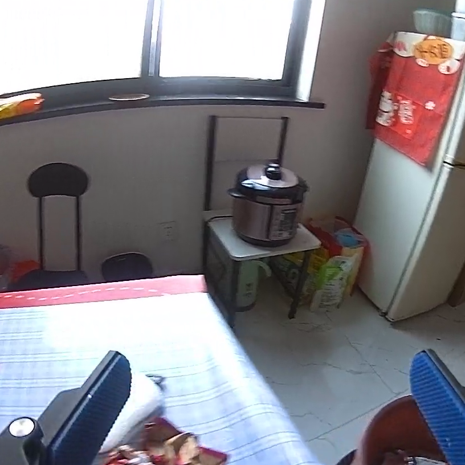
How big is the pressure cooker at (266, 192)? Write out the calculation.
Physical size ~ 32.2 cm
Endpoints: (253, 244), (275, 162)
Size in the image = sqrt((275 - 253)**2 + (244 - 162)**2) = 85 px
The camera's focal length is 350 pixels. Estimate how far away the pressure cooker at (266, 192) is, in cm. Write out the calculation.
Distance = focal length * physical size / size in the image = 350 * 32.2 / 85 = 132.6 cm
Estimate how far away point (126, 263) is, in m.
1.430
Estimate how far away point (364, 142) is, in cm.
175.6
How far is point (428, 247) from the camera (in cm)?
146.7
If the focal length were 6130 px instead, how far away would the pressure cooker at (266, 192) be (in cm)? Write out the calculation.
Distance = focal length * physical size / size in the image = 6130 * 32.2 / 85 = 2322.2 cm
